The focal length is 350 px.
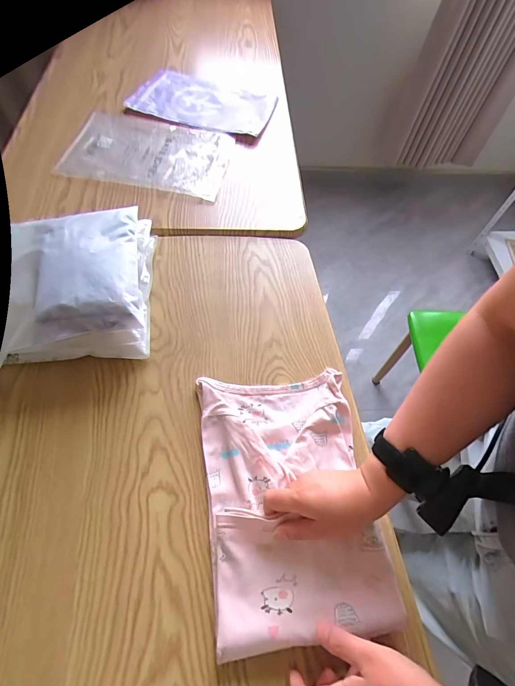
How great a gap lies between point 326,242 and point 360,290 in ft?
0.93

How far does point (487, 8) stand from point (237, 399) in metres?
1.84

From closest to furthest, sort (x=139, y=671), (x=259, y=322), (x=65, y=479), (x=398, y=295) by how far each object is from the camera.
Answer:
1. (x=139, y=671)
2. (x=65, y=479)
3. (x=259, y=322)
4. (x=398, y=295)

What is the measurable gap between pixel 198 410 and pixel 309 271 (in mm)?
309

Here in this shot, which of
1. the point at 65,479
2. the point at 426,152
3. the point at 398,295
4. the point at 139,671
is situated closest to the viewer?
the point at 139,671

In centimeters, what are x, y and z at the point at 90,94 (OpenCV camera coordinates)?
(-41.3, -61.5, 87.1)

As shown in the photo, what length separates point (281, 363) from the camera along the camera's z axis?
0.52 m

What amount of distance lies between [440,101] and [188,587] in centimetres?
202.5

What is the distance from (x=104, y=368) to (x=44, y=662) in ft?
1.02

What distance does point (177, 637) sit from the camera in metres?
0.35

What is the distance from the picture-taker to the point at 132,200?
66.7 centimetres

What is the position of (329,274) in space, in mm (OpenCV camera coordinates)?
(322, -306, 1572)

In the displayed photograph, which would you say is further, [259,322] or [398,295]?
[398,295]

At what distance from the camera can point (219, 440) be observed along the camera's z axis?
17.63 inches

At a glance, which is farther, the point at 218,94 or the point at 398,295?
the point at 398,295

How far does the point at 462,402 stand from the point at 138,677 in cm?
40.4

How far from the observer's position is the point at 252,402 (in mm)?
483

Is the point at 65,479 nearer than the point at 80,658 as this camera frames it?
No

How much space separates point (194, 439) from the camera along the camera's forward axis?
451mm

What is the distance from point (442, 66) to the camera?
1.48 metres

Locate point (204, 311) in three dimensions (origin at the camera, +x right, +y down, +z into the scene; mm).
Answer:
(-83, -50, 552)

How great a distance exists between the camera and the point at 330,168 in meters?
1.87

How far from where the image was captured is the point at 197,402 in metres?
0.48
